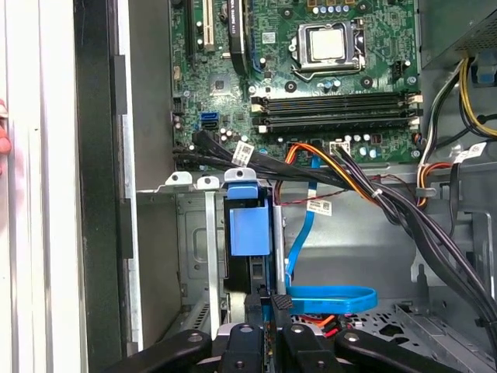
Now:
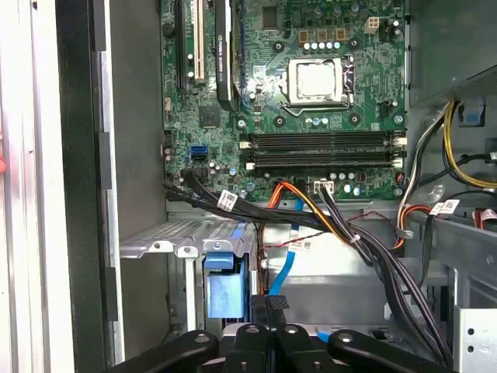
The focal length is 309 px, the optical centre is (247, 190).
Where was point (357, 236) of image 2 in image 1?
[379, 190]
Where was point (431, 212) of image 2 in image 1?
[455, 161]
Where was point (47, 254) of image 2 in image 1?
[51, 235]
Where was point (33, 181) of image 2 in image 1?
[38, 159]
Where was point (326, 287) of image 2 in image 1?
[344, 259]
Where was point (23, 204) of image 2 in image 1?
[27, 184]
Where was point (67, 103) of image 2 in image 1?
[81, 23]
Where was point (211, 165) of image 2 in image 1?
[222, 131]
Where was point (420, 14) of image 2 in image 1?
out of view
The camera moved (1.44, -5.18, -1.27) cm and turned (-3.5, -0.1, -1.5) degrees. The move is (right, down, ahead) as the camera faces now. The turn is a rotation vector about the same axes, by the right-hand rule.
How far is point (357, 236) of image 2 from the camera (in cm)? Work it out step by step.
In image 1: (379, 190)
Lens distortion: small
Corrected for the turn = (379, 190) rotated by (3.5, 0.1, 1.5) degrees = (380, 175)
Disparity in y = 175 - 236 = -61 px
Pixels from centre = 175 - 190 = -15 px
Depth = (focal length * move down - pixels from centre * move ahead) / disparity = (309 * (-5.18) - (-15) * (-1.27)) / (-61) = (-1600.62 - 19.05) / (-61) = -1619.67 / (-61) = 26.6 cm
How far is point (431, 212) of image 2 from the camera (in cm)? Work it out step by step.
In image 1: (455, 161)
Lens distortion: small
Corrected for the turn = (455, 161) rotated by (3.5, 0.1, 1.5) degrees = (458, 147)
Disparity in y = 147 - 212 = -65 px
Pixels from centre = 147 - 190 = -43 px
Depth = (focal length * move down - pixels from centre * move ahead) / disparity = (309 * (-5.18) - (-43) * (-1.27)) / (-65) = (-1600.62 - 54.61) / (-65) = -1655.23 / (-65) = 25.5 cm
